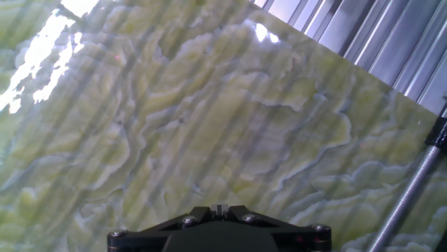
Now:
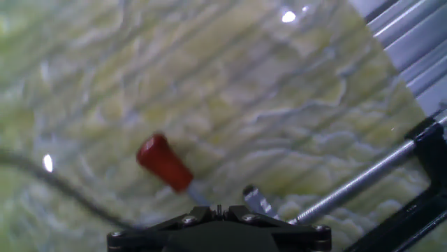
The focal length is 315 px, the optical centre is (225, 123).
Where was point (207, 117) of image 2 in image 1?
[236, 201]
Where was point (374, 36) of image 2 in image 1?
[354, 64]
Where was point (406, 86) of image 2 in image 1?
[405, 95]
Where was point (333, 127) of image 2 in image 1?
[356, 162]
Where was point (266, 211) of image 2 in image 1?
out of view
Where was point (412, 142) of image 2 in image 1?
[435, 147]
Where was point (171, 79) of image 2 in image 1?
[190, 181]
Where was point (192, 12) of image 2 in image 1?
[185, 115]
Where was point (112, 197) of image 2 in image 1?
out of view
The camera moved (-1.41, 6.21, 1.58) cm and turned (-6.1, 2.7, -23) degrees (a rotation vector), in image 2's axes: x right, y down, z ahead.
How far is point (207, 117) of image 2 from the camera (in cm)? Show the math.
In image 1: (236, 201)
Lens distortion: small
Without the rotation = (236, 201) rotated by (6.1, -2.7, 23) degrees = (197, 162)
Shift in y = 162 - 117 = 45 px
Pixels from centre = 162 - 123 = 39 px
Depth = (focal length * move down - pixels from centre * move ahead) / shift = (315 * 6.21 - 39 * 1.58) / 45 = (1956.15 - 61.62) / 45 = 1894.53 / 45 = 42.1 cm
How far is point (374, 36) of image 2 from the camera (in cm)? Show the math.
In image 1: (354, 64)
Lens distortion: small
Without the rotation = (354, 64) rotated by (6.1, -2.7, 23) degrees = (359, 84)
Shift in y = 84 - 36 = 48 px
Pixels from centre = 84 - 123 = -39 px
Depth = (focal length * move down - pixels from centre * move ahead) / shift = (315 * 6.21 - (-39) * 1.58) / 48 = (1956.15 - (-61.62)) / 48 = 2017.77 / 48 = 42.0 cm
